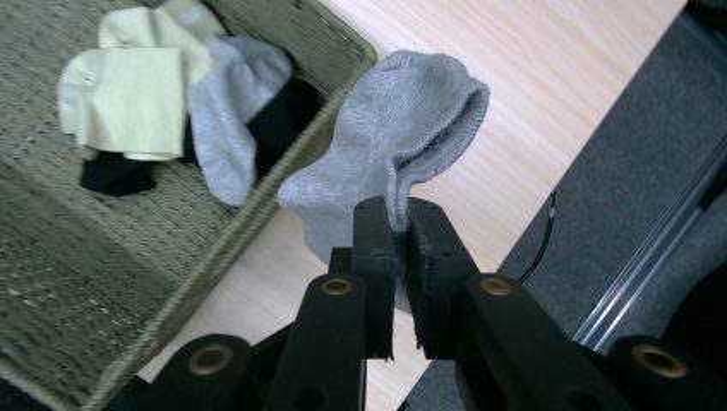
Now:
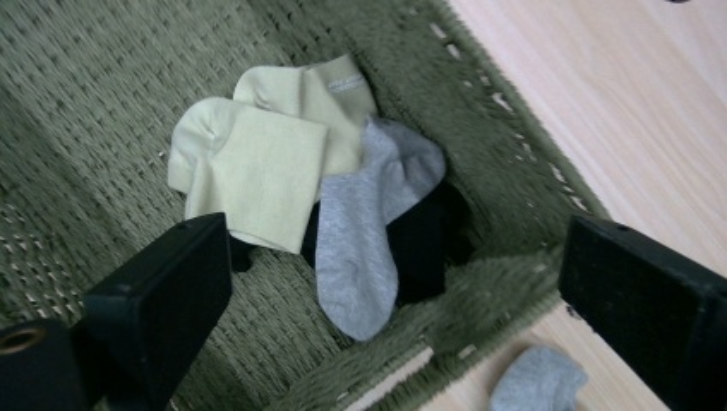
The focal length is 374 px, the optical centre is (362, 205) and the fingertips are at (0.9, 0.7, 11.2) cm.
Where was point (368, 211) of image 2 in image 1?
[220, 100]
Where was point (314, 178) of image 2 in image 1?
[178, 92]
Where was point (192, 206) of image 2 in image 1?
[82, 137]
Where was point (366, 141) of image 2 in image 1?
[213, 52]
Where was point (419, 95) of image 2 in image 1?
[251, 8]
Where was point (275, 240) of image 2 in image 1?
[160, 150]
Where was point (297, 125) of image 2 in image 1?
[155, 54]
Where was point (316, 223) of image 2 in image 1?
[190, 127]
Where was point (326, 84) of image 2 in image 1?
[175, 18]
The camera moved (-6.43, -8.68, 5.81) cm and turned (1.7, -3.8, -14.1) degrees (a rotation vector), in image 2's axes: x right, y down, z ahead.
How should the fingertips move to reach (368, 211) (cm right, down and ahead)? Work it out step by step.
In image 1: (220, 100)
Lens distortion: small
With the camera's turn undone = (220, 100) rotated by (-1.7, 3.8, 14.1) degrees = (276, 86)
Parallax in y = 86 − 211 = -125 px
Pixels from centre = 86 − 205 = -119 px
Depth = (focal length × move down − pixels from centre × move ahead) ÷ parallax = (374 × (-8.68) − (-119) × 5.81) ÷ (-125) = (-3246.32 − (-691.39)) ÷ (-125) = -2554.93 ÷ (-125) = 20.4 cm
Right of the camera = (x − centre x) × depth ÷ focal length = (368 − 362) × 20.4 ÷ 374 = 0.3 cm
Down from the camera = (y − centre y) × depth ÷ focal length = (211 − 205) × 20.4 ÷ 374 = 0.3 cm
Offset = (right, down, depth) − fingertips = (0.3, 0.3, 20.4) − (0.9, 0.7, 11.2) = (-0.6, -0.4, 9.2) cm
Is that point where the fingertips would close? no
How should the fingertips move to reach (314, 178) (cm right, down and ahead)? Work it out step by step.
In image 1: (178, 92)
Lens distortion: small
With the camera's turn undone = (178, 92) rotated by (-1.7, 3.8, 14.1) degrees = (239, 70)
Parallax in y = 70 − 178 = -108 px
Pixels from centre = 70 − 205 = -135 px
Depth = (focal length × move down − pixels from centre × move ahead) ÷ parallax = (374 × (-8.68) − (-135) × 5.81) ÷ (-108) = (-3246.32 − (-784.35)) ÷ (-108) = -2461.97 ÷ (-108) = 22.8 cm
Right of the camera = (x − centre x) × depth ÷ focal length = (314 − 362) × 22.8 ÷ 374 = -2.9 cm
Down from the camera = (y − centre y) × depth ÷ focal length = (178 − 205) × 22.8 ÷ 374 = -1.6 cm
Offset = (right, down, depth) − fingertips = (-2.9, -1.6, 22.8) − (0.9, 0.7, 11.2) = (-3.8, -2.3, 11.6) cm
Is that point where the fingertips would close? no
